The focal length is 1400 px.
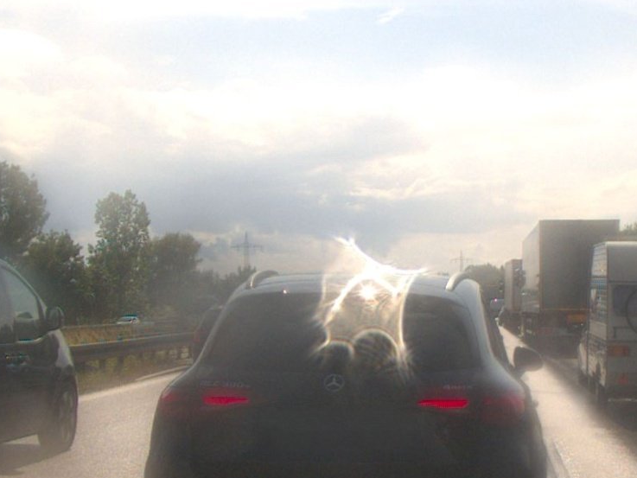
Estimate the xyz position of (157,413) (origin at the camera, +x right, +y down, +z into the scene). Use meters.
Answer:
(-0.68, 0.71, 5.98)

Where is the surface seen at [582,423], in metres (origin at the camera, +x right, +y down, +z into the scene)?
(3.47, 2.31, 18.07)

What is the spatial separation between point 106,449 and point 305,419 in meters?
9.28

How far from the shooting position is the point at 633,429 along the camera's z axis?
19.0m

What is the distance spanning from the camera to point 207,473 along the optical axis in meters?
5.88

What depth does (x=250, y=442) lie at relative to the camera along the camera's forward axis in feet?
19.3

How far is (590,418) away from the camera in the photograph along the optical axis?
60.6 ft

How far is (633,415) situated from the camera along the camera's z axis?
743 inches

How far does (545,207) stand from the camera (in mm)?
43701

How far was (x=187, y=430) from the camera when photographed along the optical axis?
5.93 m

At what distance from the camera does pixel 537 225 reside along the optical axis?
4379 cm

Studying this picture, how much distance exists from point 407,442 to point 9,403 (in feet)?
25.7

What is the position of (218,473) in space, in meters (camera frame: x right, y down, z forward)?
(-0.42, 0.94, 5.89)

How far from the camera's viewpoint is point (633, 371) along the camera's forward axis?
1889cm
